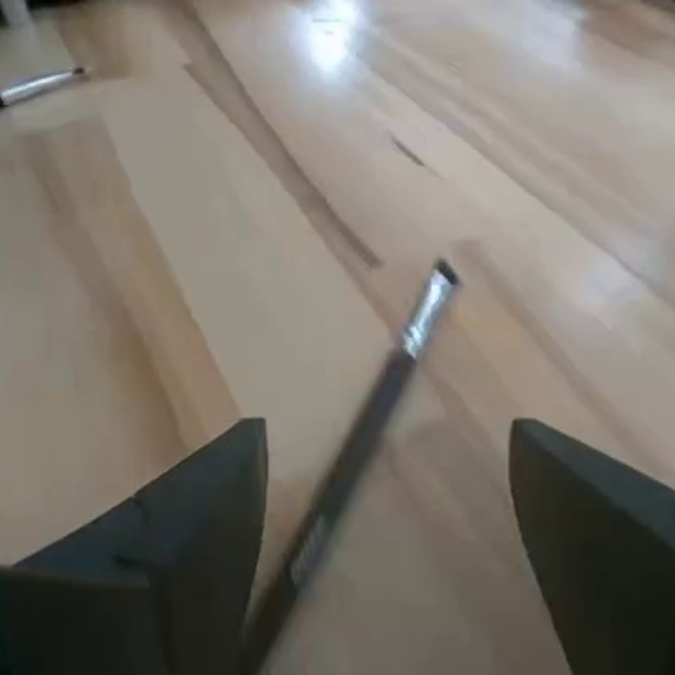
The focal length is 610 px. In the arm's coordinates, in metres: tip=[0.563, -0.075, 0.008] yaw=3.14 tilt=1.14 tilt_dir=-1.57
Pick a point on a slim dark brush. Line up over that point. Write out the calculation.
Slim dark brush: pixel (387, 383)
Where the gripper would land: (390, 494)
Gap right in the picture ~ 0.001 m
Gap up in the picture ~ 0.028 m
Picture right, in the arm's axes = (cos(yaw), sin(yaw)) = (cos(3.14), sin(3.14)) = (-1.000, 0.002)
Picture up, in the arm's axes = (-sin(yaw), cos(yaw)) = (-0.002, -1.000)
Move = gap right * picture right + gap up * picture up = 0.001 * (-1.000, 0.002) + 0.028 * (-0.002, -1.000) = (-0.001, -0.028) m
New position = tip + move = (0.563, -0.075) + (-0.001, -0.028) = (0.562, -0.103) m
Distance to move = sqrt((-0.001)**2 + (-0.028)**2) = 0.028 m
Lined up before moving (within 0.02 m)? 0.028 >= 0.02, so no
